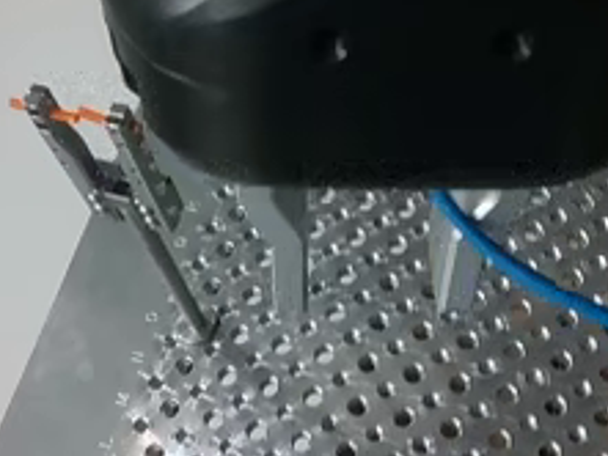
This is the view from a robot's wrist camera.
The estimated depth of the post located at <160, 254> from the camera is 12.5 inches.
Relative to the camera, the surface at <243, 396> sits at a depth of 14.3 inches.
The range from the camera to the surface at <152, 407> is 14.4 inches.
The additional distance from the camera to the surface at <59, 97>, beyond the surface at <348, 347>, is 3.6 inches.
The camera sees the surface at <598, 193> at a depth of 15.5 inches.
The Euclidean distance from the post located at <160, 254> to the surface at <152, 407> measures 3.4 inches.
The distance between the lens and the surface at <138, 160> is 9.9 inches.
